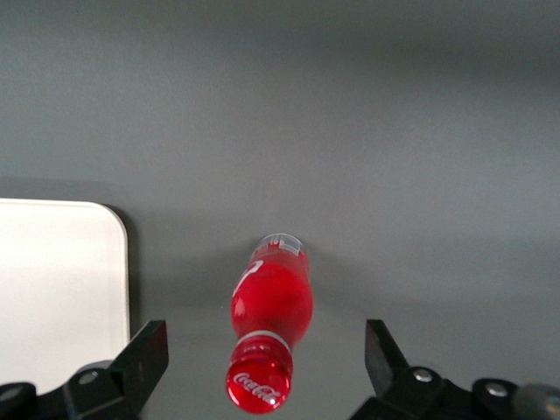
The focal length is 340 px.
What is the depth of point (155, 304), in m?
0.33
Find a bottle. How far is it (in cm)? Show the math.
Pixel: (273, 297)
Edges: (232, 321), (307, 326)
Size in pixels = √((307 - 232)² + (326 - 321)²) = 75 px
True size ≈ 4.4 cm
Distance from the camera = focal length × true size / size in pixels = 340 × 4.4 / 75 = 19.9 cm
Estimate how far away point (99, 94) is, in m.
0.30
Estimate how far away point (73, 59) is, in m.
0.30
